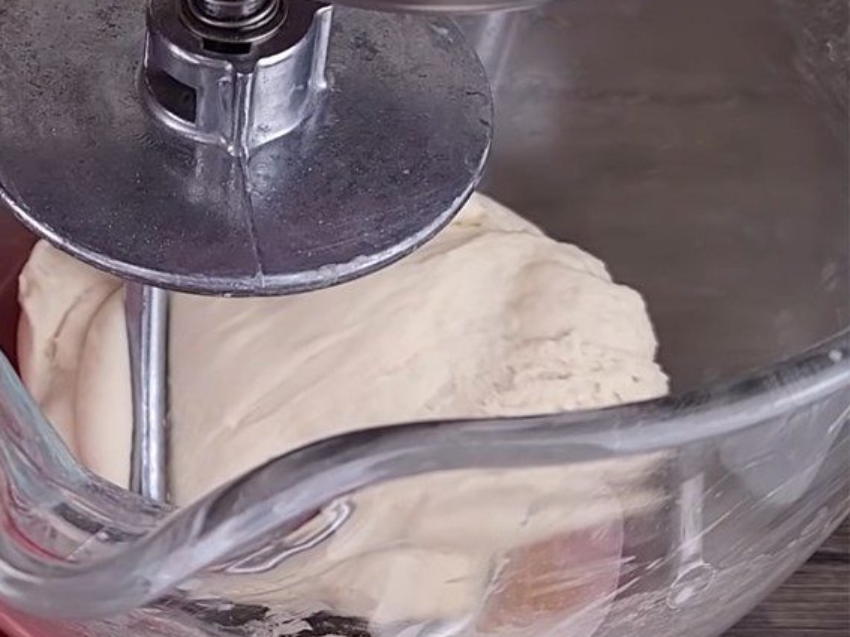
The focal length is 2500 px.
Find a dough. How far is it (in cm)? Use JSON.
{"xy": [365, 376], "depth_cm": 52.8}
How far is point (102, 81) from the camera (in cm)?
48.1
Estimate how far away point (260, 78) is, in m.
0.459
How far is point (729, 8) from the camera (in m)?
0.575
